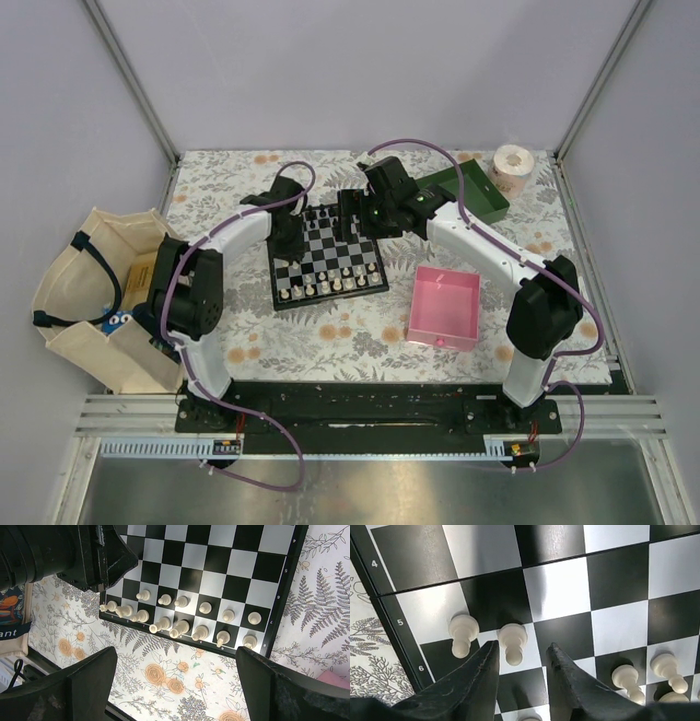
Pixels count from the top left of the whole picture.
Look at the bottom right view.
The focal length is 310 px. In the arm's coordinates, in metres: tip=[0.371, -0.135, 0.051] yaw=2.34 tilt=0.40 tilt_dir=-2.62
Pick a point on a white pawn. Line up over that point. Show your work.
White pawn: at (513, 643)
Spot straight below the gripper: (519, 632)
Error right in the picture ≈ -0.003 m
Error up in the picture ≈ -0.005 m
Picture right, in the arm's axes = (cos(yaw), sin(yaw)) = (cos(2.34), sin(2.34)) = (-0.696, 0.718)
Picture up, in the arm's axes = (-sin(yaw), cos(yaw)) = (-0.718, -0.696)
Move = error right × picture right + error up × picture up = -0.003 × (-0.696, 0.718) + (-0.005) × (-0.718, -0.696) = (0.006, 0.001) m
New position = tip + move = (0.371, -0.135) + (0.006, 0.001) = (0.377, -0.134) m
Distance to move = √(0.006² + 0.001²) = 0.006 m
Lined up before the move (within 0.02 m)? 0.006 < 0.02, so yes
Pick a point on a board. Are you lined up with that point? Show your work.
Board: at (548, 533)
Spot straight below the gripper: (519, 632)
Error right in the picture ≈ 0.014 m
Error up in the picture ≈ 0.049 m
Picture right, in the arm's axes = (cos(yaw), sin(yaw)) = (cos(2.34), sin(2.34)) = (-0.696, 0.718)
Picture up, in the arm's axes = (-sin(yaw), cos(yaw)) = (-0.718, -0.696)
Move = error right × picture right + error up × picture up = 0.014 × (-0.696, 0.718) + 0.049 × (-0.718, -0.696) = (-0.045, -0.024) m
New position = tip + move = (0.371, -0.135) + (-0.045, -0.024) = (0.326, -0.159) m
Distance to move = √((-0.045)² + (-0.024)²) = 0.051 m
Lined up (within 0.02 m)? 0.051 ≥ 0.02, so no
